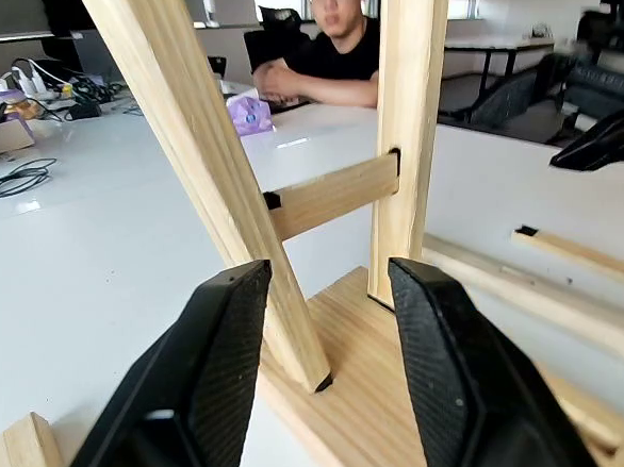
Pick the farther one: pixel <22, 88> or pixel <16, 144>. Pixel <22, 88>
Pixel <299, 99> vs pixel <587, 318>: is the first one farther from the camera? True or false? True
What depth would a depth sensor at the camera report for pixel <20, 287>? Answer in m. Approximately 0.321 m
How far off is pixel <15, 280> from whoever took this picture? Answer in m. Approximately 0.332 m
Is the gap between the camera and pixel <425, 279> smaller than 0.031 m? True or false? False
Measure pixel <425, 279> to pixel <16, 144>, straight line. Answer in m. Approximately 0.983 m
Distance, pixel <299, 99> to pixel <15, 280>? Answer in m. Approximately 0.935 m
